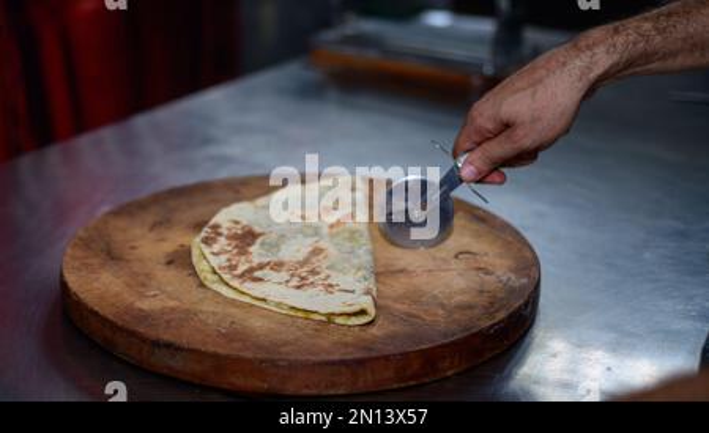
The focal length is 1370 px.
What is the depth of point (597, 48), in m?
1.192
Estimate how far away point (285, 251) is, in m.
1.221
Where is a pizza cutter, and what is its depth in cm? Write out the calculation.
Location: (423, 208)
Endpoints: (391, 243), (467, 153)
Size in the image = √((467 - 391)² + (243 - 153)²) = 118 px
True size ≈ 10.5 cm
Depth = focal length · true size / size in the image = 1370 · 10.5 / 118 = 121.9 cm
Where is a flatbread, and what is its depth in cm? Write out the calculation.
Location: (290, 262)
Endpoints: (194, 240), (374, 281)
Size in the image = √((374 - 194)² + (281 - 240)²) = 185 px
True size ≈ 16.0 cm
Depth = focal length · true size / size in the image = 1370 · 16.0 / 185 = 118.5 cm
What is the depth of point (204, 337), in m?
1.064
